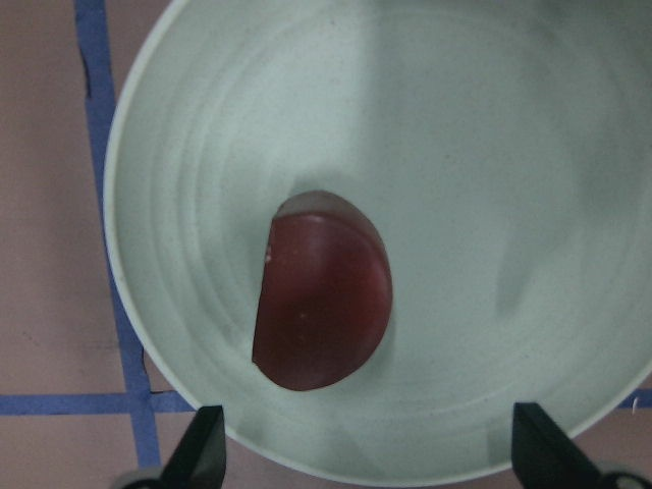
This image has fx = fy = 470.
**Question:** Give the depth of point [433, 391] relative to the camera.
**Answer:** approx. 0.191 m

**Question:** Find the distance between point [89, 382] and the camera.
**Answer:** approx. 0.192 m

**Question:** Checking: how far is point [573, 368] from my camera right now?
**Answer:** approx. 0.181 m

